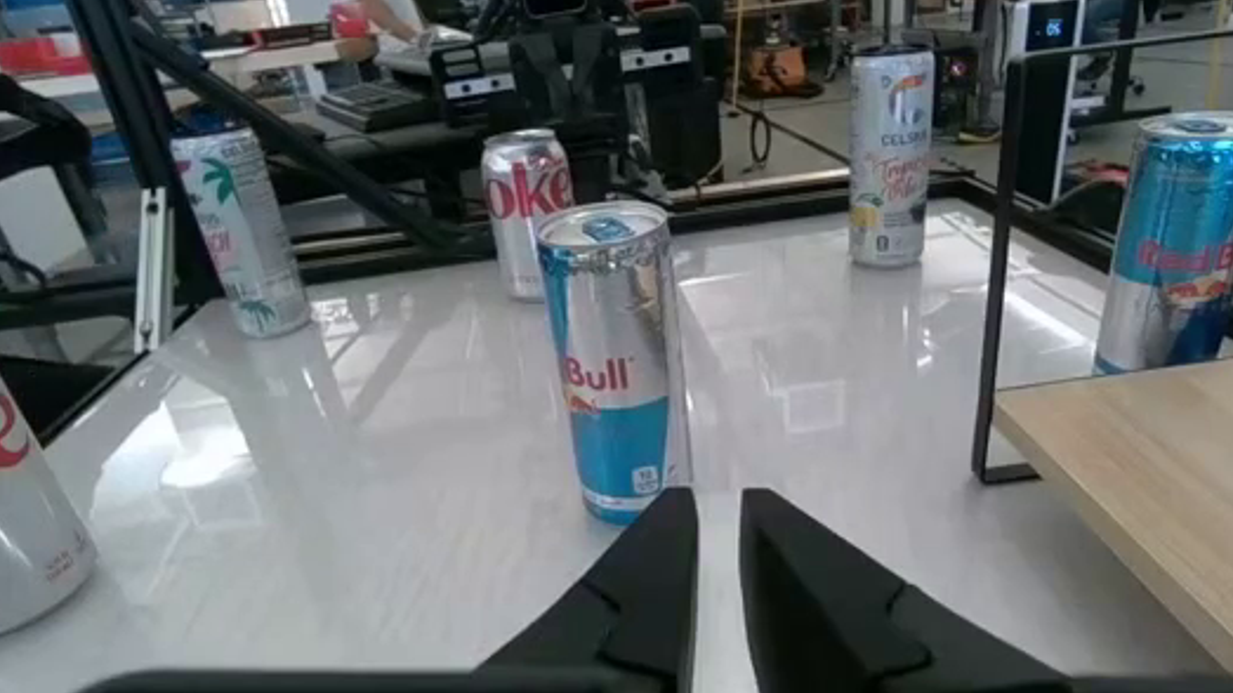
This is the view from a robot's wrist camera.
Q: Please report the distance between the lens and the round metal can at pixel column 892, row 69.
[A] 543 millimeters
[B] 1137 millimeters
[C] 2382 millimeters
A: A
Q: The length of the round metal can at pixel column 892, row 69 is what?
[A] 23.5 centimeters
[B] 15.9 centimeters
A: B
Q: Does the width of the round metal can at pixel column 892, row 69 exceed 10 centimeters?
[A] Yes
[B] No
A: B
